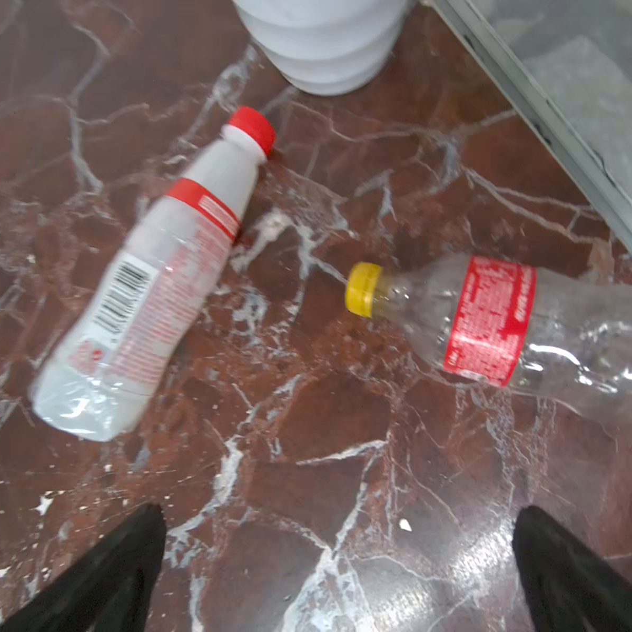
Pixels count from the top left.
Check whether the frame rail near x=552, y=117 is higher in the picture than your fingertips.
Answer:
Yes.
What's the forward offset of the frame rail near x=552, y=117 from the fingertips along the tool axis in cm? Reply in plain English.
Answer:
Still 20.9 cm.
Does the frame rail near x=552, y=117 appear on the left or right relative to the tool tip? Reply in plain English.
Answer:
Easy: right.
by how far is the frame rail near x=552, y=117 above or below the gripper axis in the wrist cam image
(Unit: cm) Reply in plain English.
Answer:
About 9.4 cm up.
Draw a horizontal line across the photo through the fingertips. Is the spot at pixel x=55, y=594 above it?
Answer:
No.
